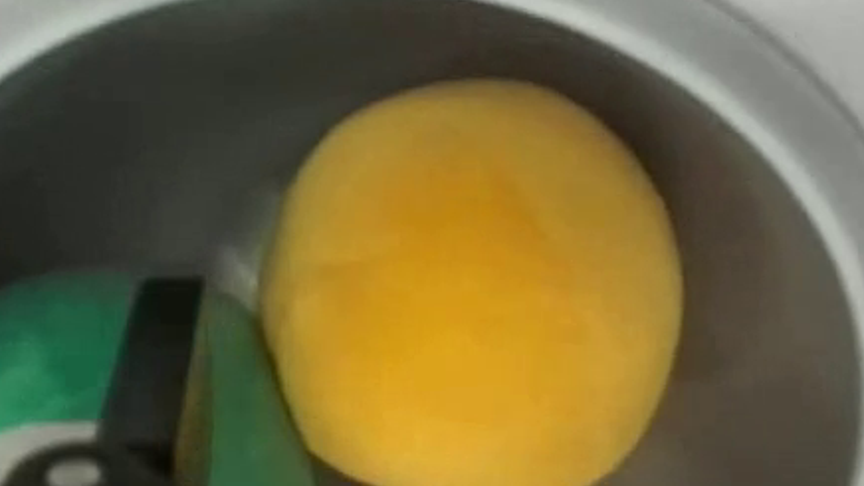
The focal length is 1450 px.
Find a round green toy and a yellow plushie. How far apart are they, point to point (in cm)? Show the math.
Round green toy: pixel (10, 365), depth ≈ 19.5 cm
Yellow plushie: pixel (470, 272), depth ≈ 18.9 cm
Offset in the image plane ≈ 6.3 cm
Depth offset = 19.5 − 18.9 = 0.6 cm
Straight-line distance = √(offset in the image plane² + depth offset²) = √(6.3² + 0.6²) = 6.3 cm
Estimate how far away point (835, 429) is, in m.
0.203
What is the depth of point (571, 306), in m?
0.191
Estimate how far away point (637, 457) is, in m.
0.218
